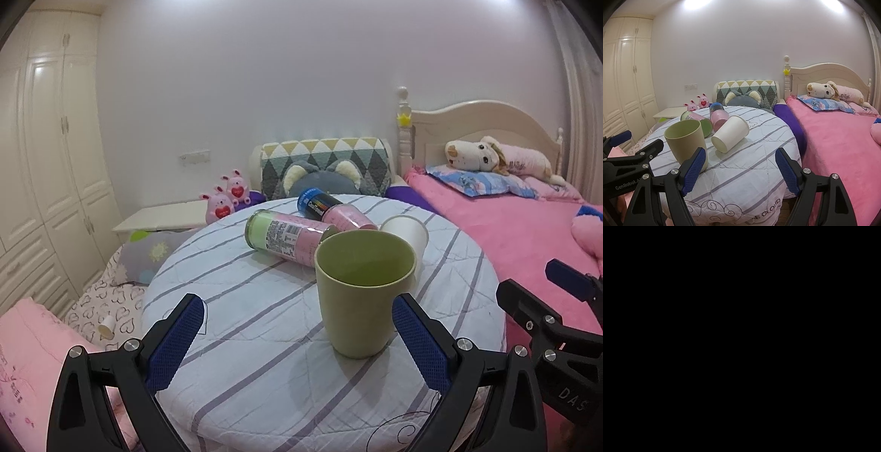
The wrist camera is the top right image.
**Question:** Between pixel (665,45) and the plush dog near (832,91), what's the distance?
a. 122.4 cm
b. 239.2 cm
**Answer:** b. 239.2 cm

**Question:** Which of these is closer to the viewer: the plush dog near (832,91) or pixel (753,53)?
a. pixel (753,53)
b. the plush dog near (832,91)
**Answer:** b. the plush dog near (832,91)

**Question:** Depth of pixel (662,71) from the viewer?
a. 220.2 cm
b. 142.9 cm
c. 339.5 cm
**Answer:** b. 142.9 cm

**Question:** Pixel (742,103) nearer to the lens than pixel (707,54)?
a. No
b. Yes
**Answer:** b. Yes

